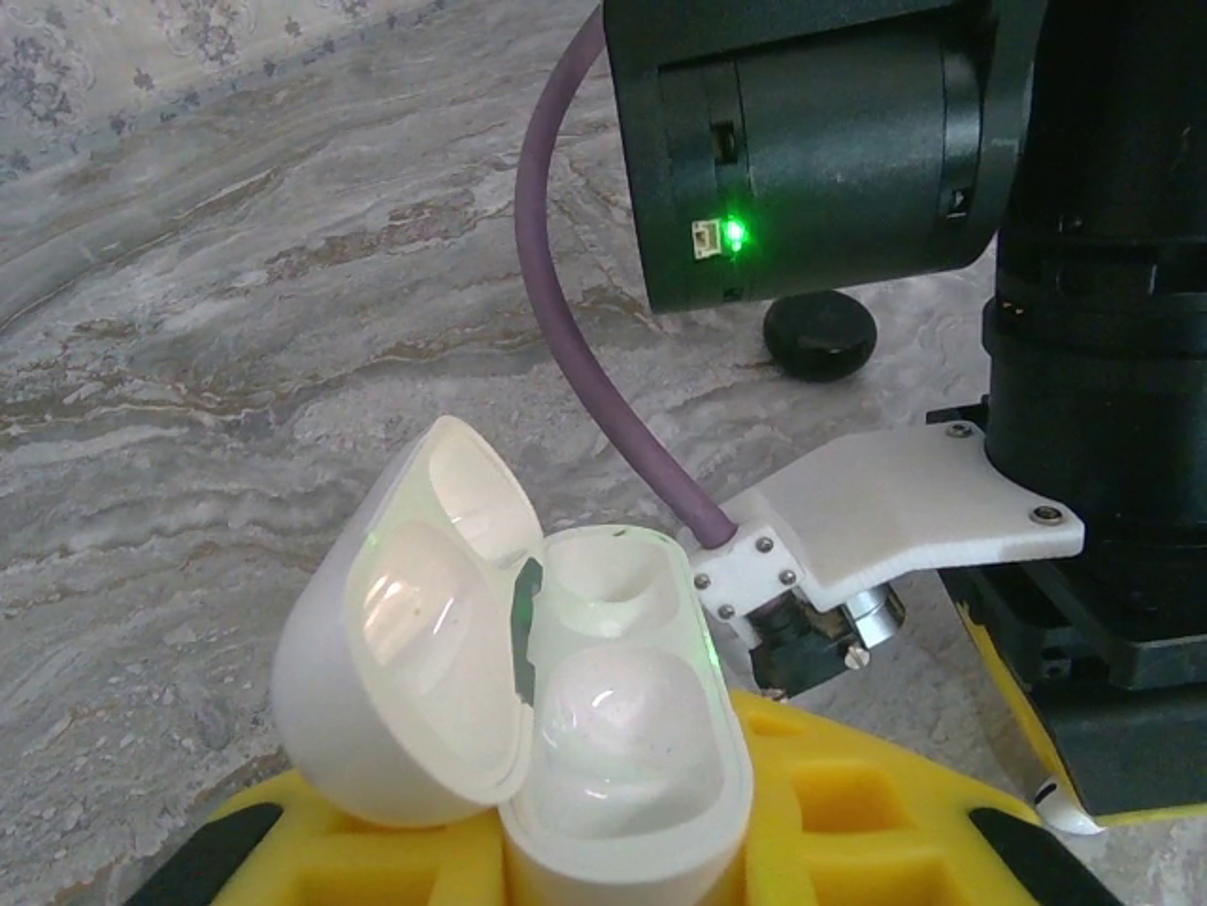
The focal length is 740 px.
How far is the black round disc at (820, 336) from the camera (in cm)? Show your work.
True span ≈ 4.8 cm
Edges: (764, 336), (876, 336)
Apparent span = 876 - 764 = 112 px
Depth = focal length · true span / apparent span = 740 · 4.8 / 112 = 31.7 cm
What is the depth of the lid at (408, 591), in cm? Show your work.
True span ≈ 3.6 cm
Edges: (395, 823), (418, 441)
Apparent span = √((418 - 395)² + (823 - 441)²) = 383 px
Depth = focal length · true span / apparent span = 740 · 3.6 / 383 = 7.0 cm
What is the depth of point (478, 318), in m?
0.351
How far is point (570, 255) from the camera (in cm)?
38.3
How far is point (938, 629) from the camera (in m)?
0.249
